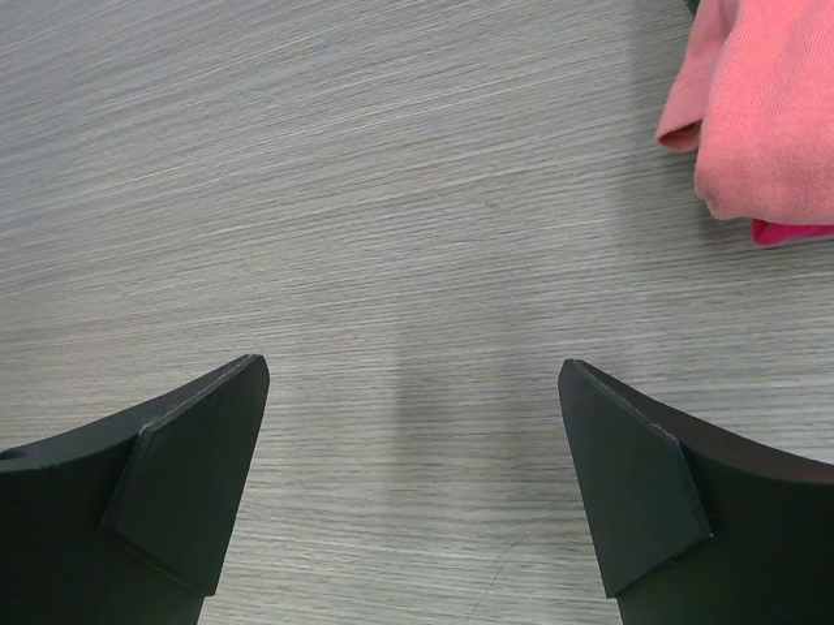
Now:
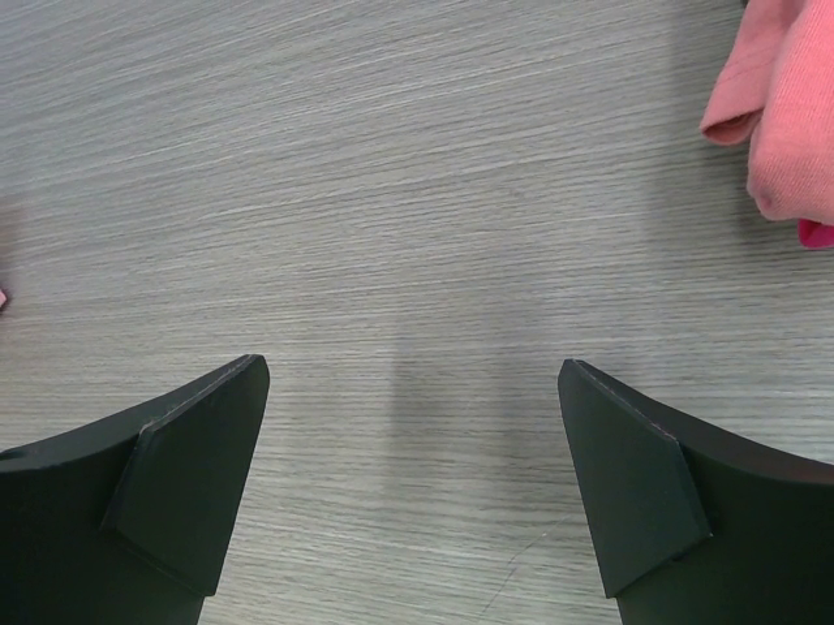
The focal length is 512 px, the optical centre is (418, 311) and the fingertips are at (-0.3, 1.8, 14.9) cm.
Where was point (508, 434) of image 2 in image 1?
[491, 436]
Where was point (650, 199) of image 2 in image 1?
[618, 206]
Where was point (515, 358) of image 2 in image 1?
[495, 362]
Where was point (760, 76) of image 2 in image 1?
[704, 88]
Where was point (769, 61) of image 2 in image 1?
[710, 75]
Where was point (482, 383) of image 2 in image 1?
[465, 388]
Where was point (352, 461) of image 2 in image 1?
[342, 469]
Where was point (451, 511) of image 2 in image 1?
[439, 513]
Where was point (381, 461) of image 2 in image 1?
[370, 468]
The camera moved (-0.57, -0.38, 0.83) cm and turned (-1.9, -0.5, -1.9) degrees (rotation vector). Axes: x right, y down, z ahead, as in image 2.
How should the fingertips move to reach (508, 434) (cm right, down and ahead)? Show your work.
Match in image 1: (491, 436)
Lens distortion: small
With the camera's turn undone = (491, 436) rotated by (1.9, 0.5, 1.9) degrees = (491, 421)
Shift in x = 491 - 508 = -17 px
Pixels from centre = 491 - 418 = 73 px
Depth = (focal length · move right - pixels from centre · move ahead) / shift = (512 · (-0.57) - 73 · 0.83) / (-17) = (-291.84 - 60.59) / (-17) = -352.43 / (-17) = 20.7 cm
Right of the camera = (x - centre x) · depth / focal length = (508 - 418) · 20.7 / 512 = 3.6 cm
Down from the camera = (y - centre y) · depth / focal length = (434 - 311) · 20.7 / 512 = 5.0 cm
Offset = (right, down, depth) - fingertips = (3.6, 5.0, 20.7) - (-0.3, 1.8, 14.9) = (3.9, 3.2, 5.8) cm
Between the fingers? no
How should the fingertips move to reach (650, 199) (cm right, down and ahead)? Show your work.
Match in image 1: (618, 206)
Lens distortion: small
With the camera's turn undone = (618, 206) rotated by (1.9, 0.5, 1.9) degrees = (628, 195)
Shift in x = 628 - 650 = -22 px
Pixels from centre = 628 - 418 = 210 px
Depth = (focal length · move right - pixels from centre · move ahead) / shift = (512 · (-0.57) - 210 · 0.83) / (-22) = (-291.84 - 174.3) / (-22) = -466.14 / (-22) = 21.2 cm
Right of the camera = (x - centre x) · depth / focal length = (650 - 418) · 21.2 / 512 = 9.6 cm
Down from the camera = (y - centre y) · depth / focal length = (199 - 311) · 21.2 / 512 = -4.6 cm
Offset = (right, down, depth) - fingertips = (9.6, -4.6, 21.2) - (-0.3, 1.8, 14.9) = (9.9, -6.4, 6.3) cm
Between the fingers? no
